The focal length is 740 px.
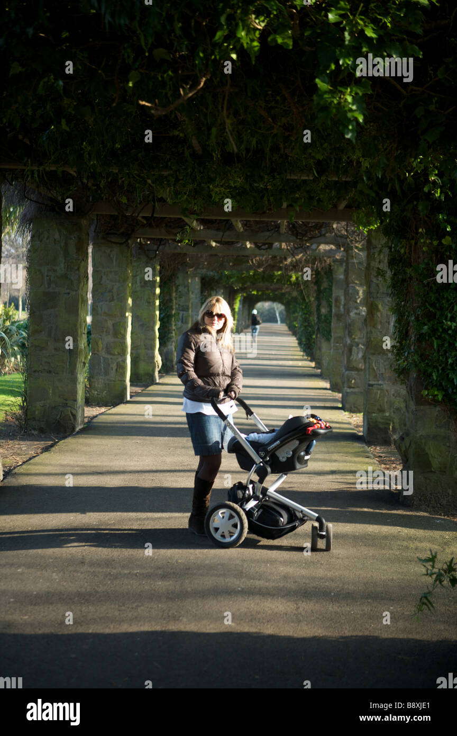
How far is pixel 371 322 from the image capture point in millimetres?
11086

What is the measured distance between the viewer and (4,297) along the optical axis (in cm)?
4862

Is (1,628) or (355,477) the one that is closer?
(1,628)

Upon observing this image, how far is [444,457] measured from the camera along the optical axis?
7051 mm

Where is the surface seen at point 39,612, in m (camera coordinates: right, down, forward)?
(-1.07, 1.38, 4.19)

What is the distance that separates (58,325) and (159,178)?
151 inches

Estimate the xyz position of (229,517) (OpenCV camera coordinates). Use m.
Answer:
(0.01, 1.11, 5.54)

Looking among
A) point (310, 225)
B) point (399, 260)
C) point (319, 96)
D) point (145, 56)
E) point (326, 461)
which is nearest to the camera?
point (319, 96)

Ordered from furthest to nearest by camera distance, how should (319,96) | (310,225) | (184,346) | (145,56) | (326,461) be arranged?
(310,225) → (326,461) → (184,346) → (145,56) → (319,96)

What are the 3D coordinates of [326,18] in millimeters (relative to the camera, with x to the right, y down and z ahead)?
(541, -1935, 4121)

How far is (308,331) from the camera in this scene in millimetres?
31203

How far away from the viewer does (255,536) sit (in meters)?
5.98

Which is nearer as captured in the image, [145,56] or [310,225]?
[145,56]

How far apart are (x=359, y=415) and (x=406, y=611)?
32.4 feet

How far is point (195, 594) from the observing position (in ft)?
14.8

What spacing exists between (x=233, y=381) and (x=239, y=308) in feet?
161

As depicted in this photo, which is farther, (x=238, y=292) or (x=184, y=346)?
(x=238, y=292)

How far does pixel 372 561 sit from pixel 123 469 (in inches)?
149

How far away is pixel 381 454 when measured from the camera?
1016 centimetres

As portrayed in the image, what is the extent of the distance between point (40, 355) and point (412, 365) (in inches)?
225

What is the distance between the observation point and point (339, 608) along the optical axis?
437 centimetres

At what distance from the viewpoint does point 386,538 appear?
19.6 feet

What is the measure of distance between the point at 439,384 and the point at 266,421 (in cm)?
554
